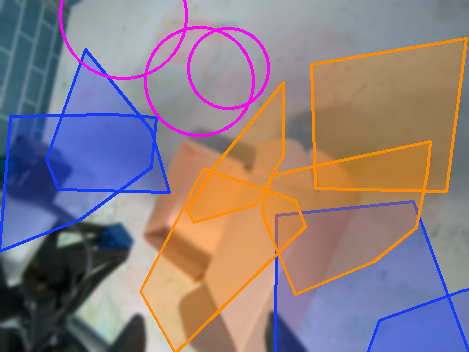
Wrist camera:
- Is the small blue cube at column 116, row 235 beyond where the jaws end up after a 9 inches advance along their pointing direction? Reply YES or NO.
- NO
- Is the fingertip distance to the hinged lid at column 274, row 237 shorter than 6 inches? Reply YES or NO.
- YES
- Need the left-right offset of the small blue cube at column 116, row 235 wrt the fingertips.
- It's 3.7 inches left.
